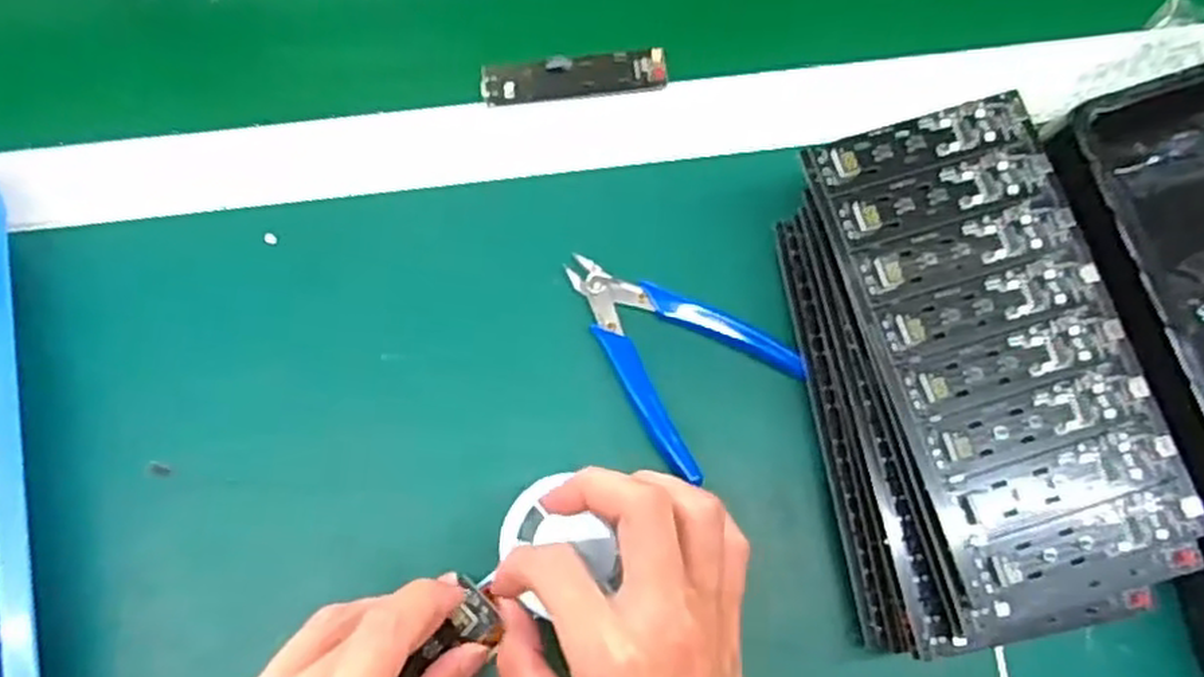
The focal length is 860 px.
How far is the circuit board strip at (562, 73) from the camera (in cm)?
43.4
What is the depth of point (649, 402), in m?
0.393
